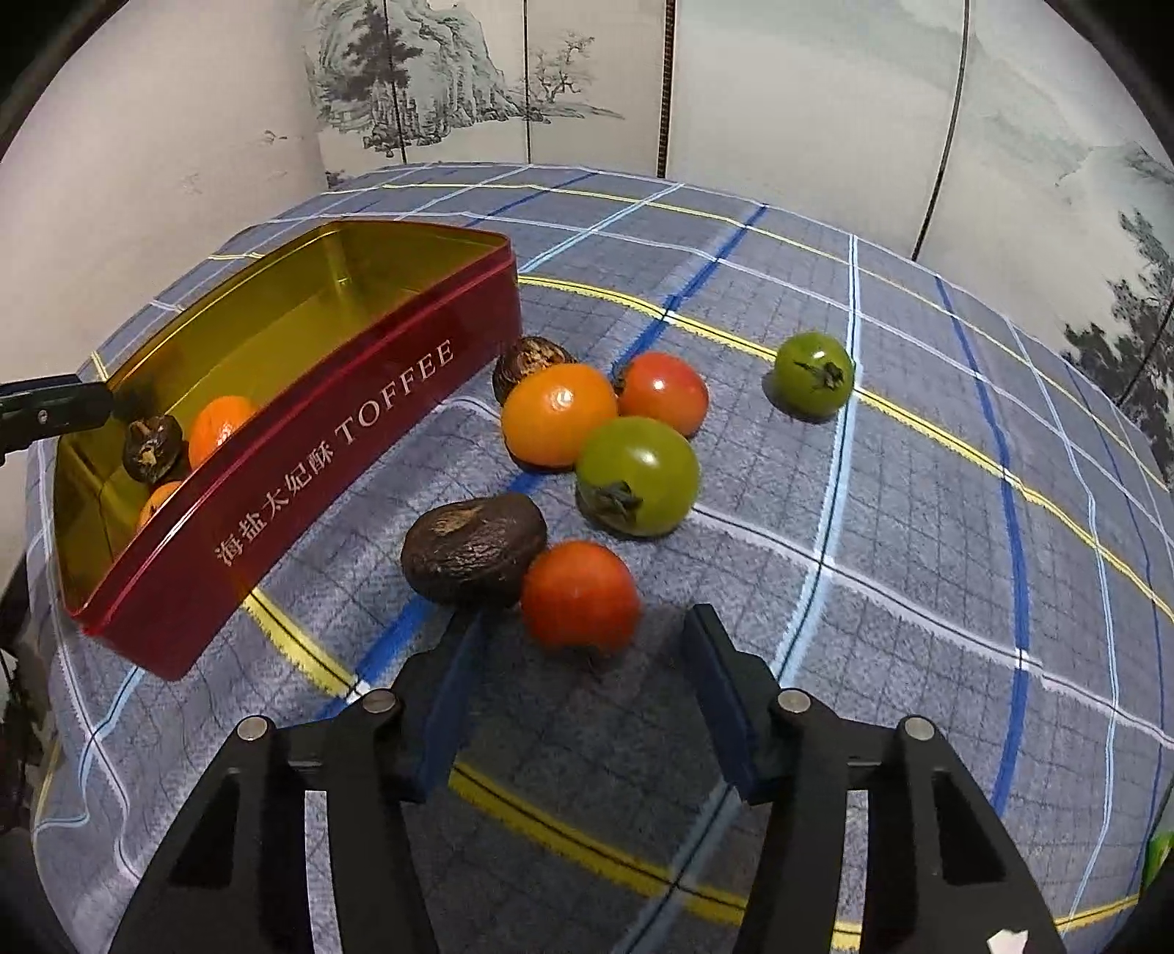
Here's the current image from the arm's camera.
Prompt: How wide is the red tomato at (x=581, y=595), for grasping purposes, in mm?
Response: Approximately 30 mm

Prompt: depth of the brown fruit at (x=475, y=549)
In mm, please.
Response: Approximately 109 mm

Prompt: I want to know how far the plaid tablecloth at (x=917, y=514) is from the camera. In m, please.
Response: Approximately 0.149 m

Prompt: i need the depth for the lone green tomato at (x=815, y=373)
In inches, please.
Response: Approximately 6.3 in

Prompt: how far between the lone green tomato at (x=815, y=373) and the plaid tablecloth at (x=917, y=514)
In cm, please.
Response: Approximately 7.3 cm

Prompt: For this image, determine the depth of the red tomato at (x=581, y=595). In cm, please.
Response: Approximately 10.2 cm

